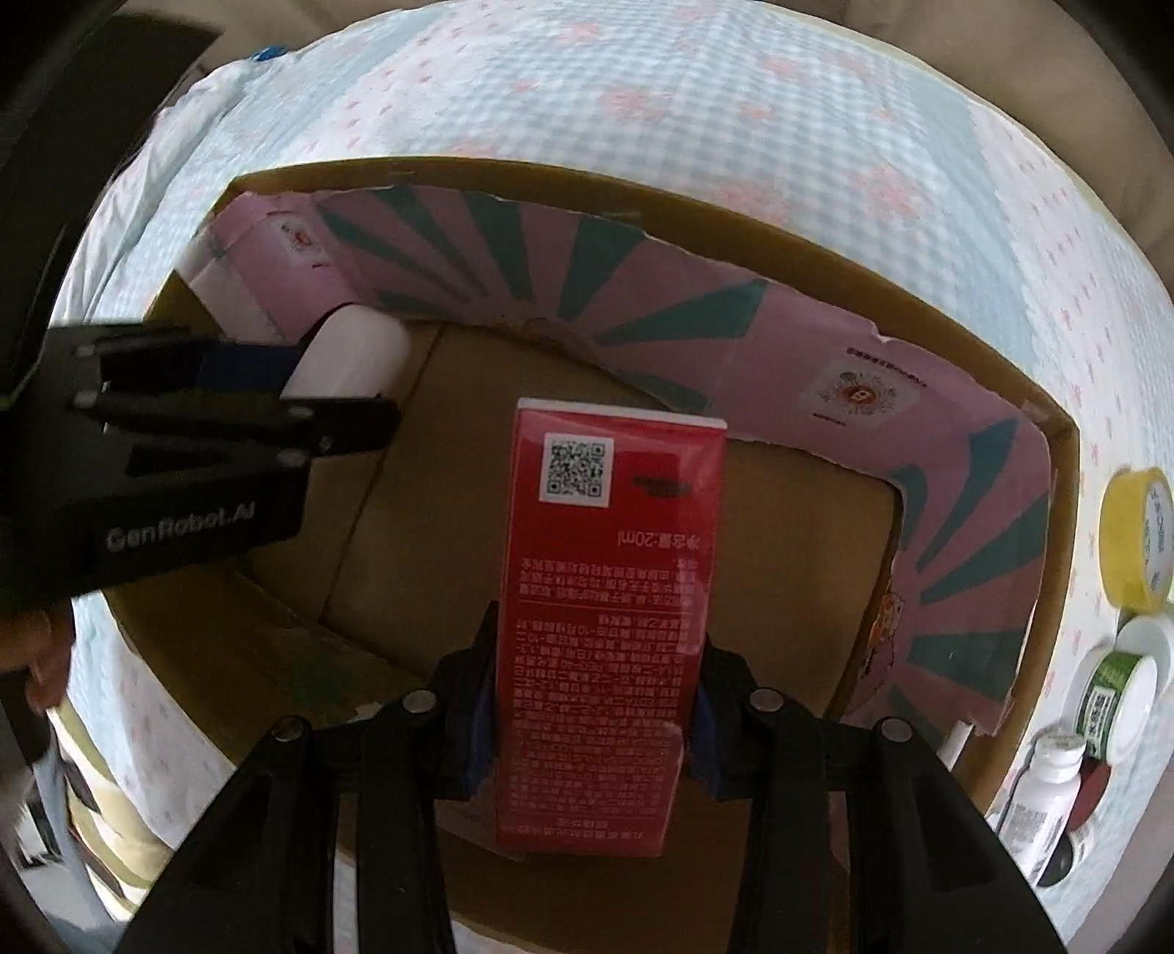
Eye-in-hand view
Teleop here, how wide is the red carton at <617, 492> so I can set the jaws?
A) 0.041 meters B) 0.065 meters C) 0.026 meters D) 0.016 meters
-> A)
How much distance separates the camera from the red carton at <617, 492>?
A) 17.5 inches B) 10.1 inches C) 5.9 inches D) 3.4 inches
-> D)
